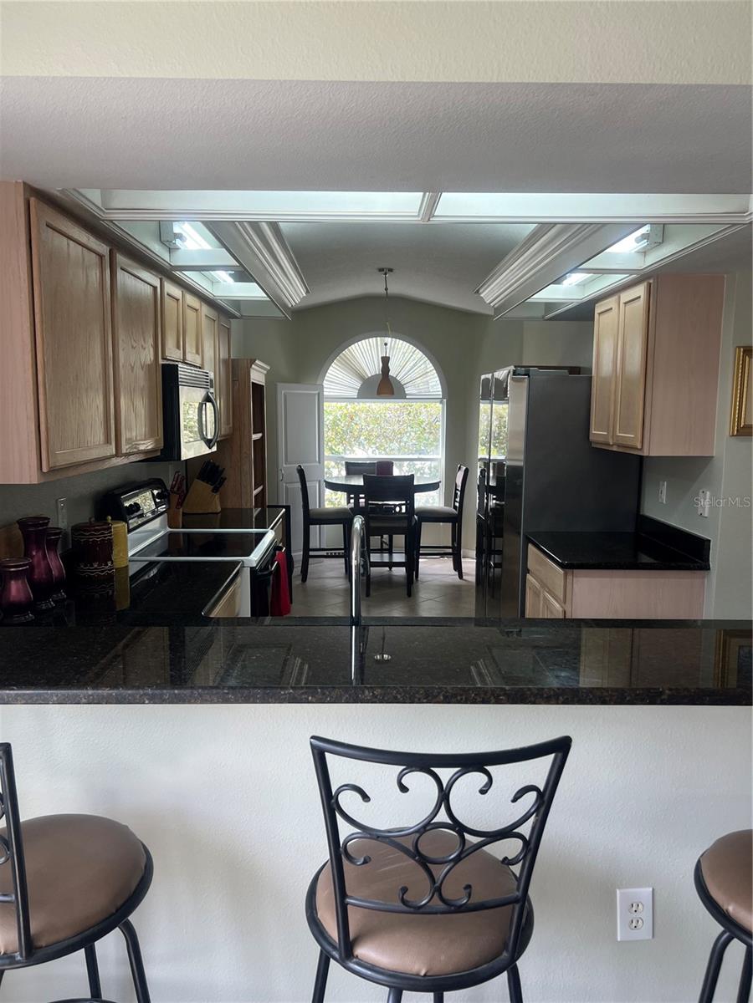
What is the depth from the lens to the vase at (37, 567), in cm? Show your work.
Opposite edges: (32, 516), (49, 605)
Actual size across the view ≈ 29.7 cm
Apparent size = √((49 - 32)² + (605 - 516)²) = 91 px
Focal length ≈ 750 px
Distance from the camera = focal length × actual size / apparent size = 750 × 29.7 / 91 = 244.8 cm
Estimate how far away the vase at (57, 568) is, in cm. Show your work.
Opposite edges: (53, 526), (59, 602)
Actual size across the view ≈ 26.4 cm
Apparent size = √((59 - 53)² + (602 - 526)²) = 76 px
Distance from the camera = focal length × actual size / apparent size = 750 × 26.4 / 76 = 260.5 cm
